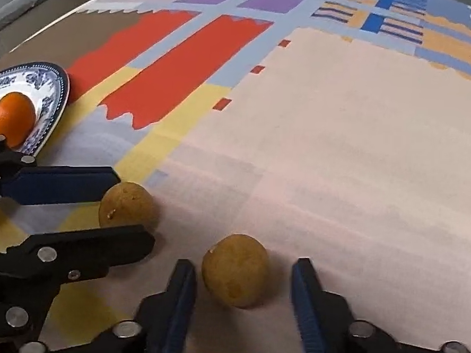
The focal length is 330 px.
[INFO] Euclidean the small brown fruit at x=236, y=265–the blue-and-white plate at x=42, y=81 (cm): 24.9
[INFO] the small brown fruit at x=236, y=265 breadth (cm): 2.4
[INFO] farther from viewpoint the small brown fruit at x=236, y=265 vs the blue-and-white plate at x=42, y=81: blue-and-white plate
